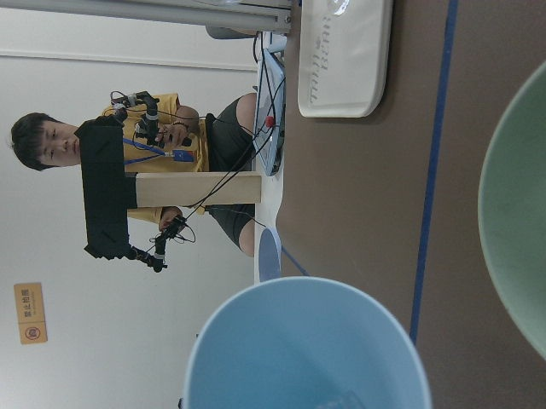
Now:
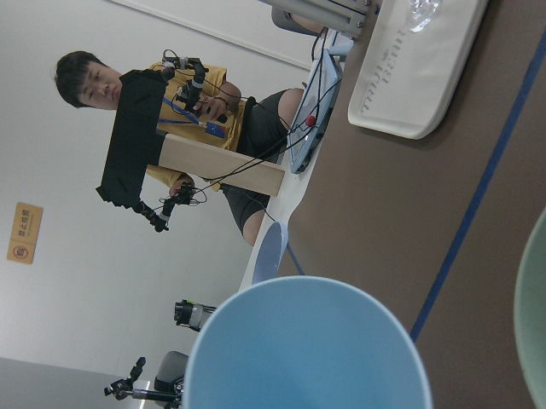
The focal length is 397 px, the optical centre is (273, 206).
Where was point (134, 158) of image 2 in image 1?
[112, 206]
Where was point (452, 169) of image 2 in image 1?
[406, 136]
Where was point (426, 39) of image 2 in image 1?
[351, 19]
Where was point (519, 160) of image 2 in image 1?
[460, 112]
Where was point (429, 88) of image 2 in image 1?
[364, 64]
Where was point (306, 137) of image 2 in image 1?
[271, 138]
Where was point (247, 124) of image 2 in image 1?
[212, 141]
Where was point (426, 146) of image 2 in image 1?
[376, 120]
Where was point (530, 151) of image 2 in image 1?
[467, 100]
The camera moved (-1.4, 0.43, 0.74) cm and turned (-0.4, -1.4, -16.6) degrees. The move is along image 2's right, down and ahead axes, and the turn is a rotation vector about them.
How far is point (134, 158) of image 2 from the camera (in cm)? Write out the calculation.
Match in image 1: (112, 206)
Lens distortion: small
Without the rotation = (112, 206) rotated by (0.4, 1.4, 16.6) degrees = (130, 159)
Parallax in x = 130 − 134 = -4 px, too small to triangulate
Depth ≈ 121.0 cm
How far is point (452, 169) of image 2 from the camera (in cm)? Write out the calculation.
Match in image 1: (406, 136)
Lens distortion: small
Without the rotation = (406, 136) rotated by (0.4, 1.4, 16.6) degrees = (432, 175)
Parallax in x = 432 − 452 = -20 px
Pixels from centre = 432 − 273 = 159 px
Depth = (focal length × move right − pixels from centre × move ahead) ÷ parallax = (397 × (-1.4) − 159 × 0.74) ÷ (-20) = (-555.8 − 117.66) ÷ (-20) = -673.46 ÷ (-20) = 33.7 cm
